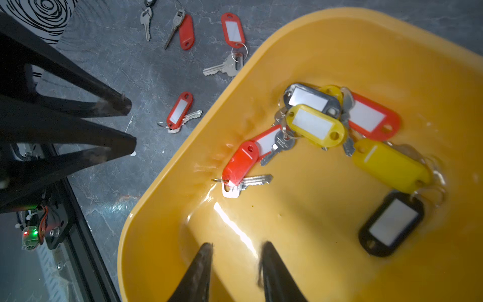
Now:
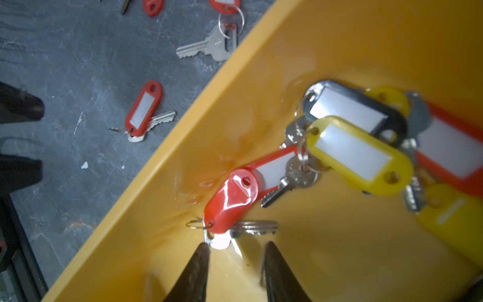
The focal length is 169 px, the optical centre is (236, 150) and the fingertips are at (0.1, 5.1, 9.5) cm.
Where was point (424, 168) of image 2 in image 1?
[355, 131]
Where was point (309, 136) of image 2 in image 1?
[288, 117]
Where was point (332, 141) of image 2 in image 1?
[301, 118]
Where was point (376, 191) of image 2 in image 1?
[327, 145]
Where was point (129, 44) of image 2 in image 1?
[169, 68]
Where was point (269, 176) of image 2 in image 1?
[264, 146]
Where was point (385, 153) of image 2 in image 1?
[329, 121]
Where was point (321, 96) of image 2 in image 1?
[294, 93]
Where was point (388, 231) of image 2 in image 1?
[338, 172]
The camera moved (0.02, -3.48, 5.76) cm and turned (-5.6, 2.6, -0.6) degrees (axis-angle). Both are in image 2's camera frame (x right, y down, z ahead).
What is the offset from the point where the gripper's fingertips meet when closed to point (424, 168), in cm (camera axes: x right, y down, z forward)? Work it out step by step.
Same point in image 1: (355, 131)
Lens distortion: small
With the camera's turn undone = (355, 131) rotated by (5.6, -2.6, 0.6) degrees = (346, 116)
Disparity in x = 346 - 424 = -78 px
Pixels from centre = 346 - 236 = 110 px
Depth = (focal length × move right - pixels from centre × move ahead) / disparity = (169 × 0.02 - 110 × 5.76) / (-78) = (3.38 - 633.6) / (-78) = -630.22 / (-78) = 8.1 cm
Right of the camera = (x - centre x) × depth / focal length = (424 - 236) × 8.1 / 169 = 9.0 cm
Down from the camera = (y - centre y) × depth / focal length = (168 - 150) × 8.1 / 169 = 0.9 cm
From the fingertips = (right, down, depth) - fingertips = (9.0, 0.9, 8.1) - (0.1, 5.1, 9.5) = (8.9, -4.2, -1.4) cm
Is that point where the fingertips would close? no
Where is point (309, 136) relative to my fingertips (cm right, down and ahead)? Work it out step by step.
Same point in image 1: (288, 117)
Lens distortion: small, but non-square pixels can throw off triangulation
Estimated depth ≈ 8.9 cm
Right of the camera = (x - centre x) × depth / focal length = (309 - 236) × 8.9 / 169 = 3.8 cm
Down from the camera = (y - centre y) × depth / focal length = (136 - 150) × 8.9 / 169 = -0.7 cm
From the fingertips = (right, down, depth) - fingertips = (3.8, -0.7, 8.9) - (0.1, 5.1, 9.5) = (3.7, -5.8, -0.6) cm
Is that point where the fingertips would close? no
